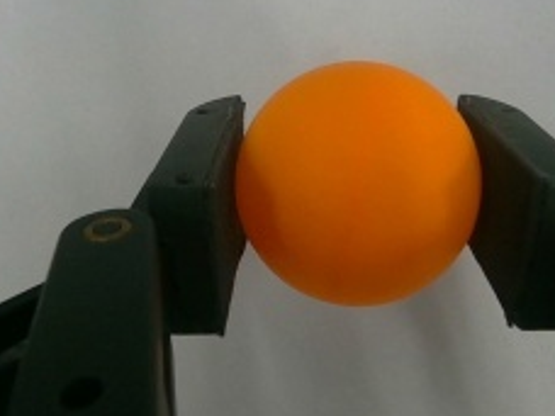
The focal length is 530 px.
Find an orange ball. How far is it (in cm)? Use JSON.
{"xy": [359, 178], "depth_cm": 8.4}
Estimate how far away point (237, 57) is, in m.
0.138
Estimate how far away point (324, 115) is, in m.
0.087
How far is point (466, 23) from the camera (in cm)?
13.6
